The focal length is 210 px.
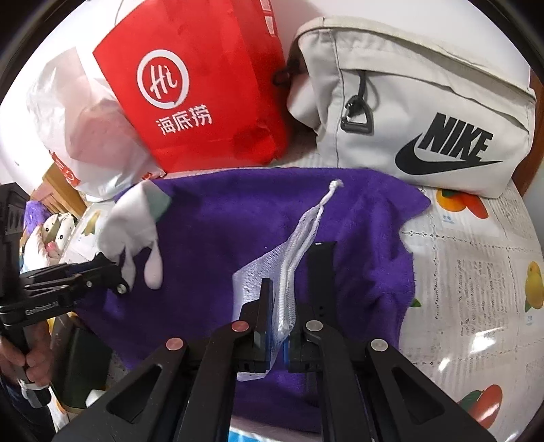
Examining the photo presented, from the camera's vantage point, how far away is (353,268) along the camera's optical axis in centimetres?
15.9

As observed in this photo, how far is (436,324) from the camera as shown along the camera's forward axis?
0.124m

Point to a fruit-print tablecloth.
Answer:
[476, 272]

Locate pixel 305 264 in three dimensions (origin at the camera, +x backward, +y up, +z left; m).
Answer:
(-0.176, -0.029, -0.025)

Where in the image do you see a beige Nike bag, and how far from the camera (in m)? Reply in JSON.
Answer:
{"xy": [425, 112], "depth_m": 0.132}

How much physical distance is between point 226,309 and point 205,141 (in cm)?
21.0

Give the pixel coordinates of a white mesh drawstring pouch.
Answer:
(289, 252)

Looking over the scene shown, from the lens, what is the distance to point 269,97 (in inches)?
7.98

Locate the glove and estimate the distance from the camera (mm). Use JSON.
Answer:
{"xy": [133, 228], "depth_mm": 193}

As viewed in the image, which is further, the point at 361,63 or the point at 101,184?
the point at 101,184

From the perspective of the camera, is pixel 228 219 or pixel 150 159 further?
pixel 150 159

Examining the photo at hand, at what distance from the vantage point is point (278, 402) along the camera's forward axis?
10.4cm

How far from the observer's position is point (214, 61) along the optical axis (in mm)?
153

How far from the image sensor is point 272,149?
0.806 ft

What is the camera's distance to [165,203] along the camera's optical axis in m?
0.243

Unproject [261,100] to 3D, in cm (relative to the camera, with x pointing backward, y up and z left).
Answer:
(-19.3, 14.1, 1.6)

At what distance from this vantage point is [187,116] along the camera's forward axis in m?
0.218

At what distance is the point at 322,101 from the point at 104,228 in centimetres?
27.8

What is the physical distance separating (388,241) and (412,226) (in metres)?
0.067

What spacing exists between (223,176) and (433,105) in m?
0.231

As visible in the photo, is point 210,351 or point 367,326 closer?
point 210,351
